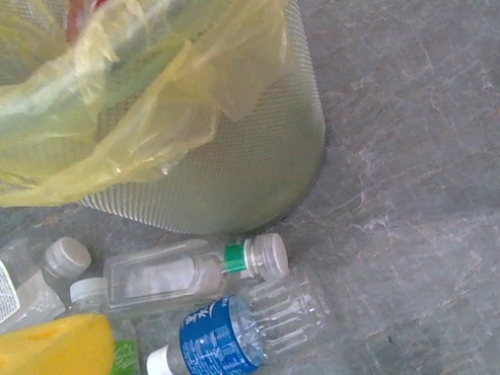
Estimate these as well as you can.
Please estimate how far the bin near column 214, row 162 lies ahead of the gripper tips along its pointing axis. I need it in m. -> 0.138 meters forward.
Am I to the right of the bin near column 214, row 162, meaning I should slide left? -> yes
